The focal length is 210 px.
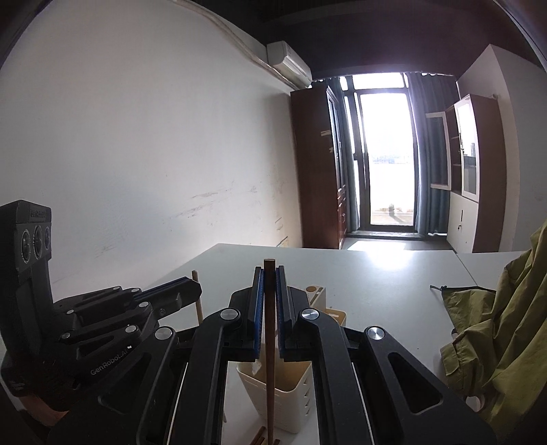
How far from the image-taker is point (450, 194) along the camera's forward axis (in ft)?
6.55

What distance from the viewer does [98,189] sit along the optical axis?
57.4cm

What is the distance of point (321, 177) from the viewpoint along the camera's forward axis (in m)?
2.18

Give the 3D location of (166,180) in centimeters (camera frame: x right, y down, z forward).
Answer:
(-49.5, -21.0, 87.1)

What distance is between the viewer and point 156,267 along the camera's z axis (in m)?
0.83

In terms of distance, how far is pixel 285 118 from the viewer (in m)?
2.00

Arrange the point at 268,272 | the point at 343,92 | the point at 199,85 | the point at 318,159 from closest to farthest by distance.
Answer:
1. the point at 268,272
2. the point at 199,85
3. the point at 318,159
4. the point at 343,92

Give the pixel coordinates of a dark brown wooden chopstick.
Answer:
(269,359)

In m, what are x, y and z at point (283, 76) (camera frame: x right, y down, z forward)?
(0.106, -1.603, 1.855)

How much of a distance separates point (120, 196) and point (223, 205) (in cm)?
65.8

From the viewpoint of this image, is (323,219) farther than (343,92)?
No

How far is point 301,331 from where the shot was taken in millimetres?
74

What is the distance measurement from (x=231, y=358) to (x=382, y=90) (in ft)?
11.51

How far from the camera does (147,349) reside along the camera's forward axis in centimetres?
5.4

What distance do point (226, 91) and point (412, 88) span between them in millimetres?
2625

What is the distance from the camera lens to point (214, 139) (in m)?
1.13

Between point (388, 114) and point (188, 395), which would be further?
point (388, 114)

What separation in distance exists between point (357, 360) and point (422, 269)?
0.72 m
